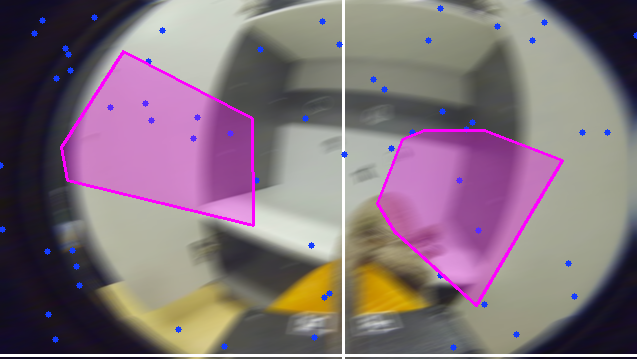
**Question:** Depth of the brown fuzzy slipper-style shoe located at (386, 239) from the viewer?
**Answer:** 14.6 centimetres

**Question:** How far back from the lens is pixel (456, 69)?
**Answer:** 33.1 centimetres

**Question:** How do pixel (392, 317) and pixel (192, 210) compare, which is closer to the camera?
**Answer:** pixel (392, 317)

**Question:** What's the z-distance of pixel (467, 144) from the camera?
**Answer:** 34.3 centimetres

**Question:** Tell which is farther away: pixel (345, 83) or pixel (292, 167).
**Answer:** pixel (292, 167)

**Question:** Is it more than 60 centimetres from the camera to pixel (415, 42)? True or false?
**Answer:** false

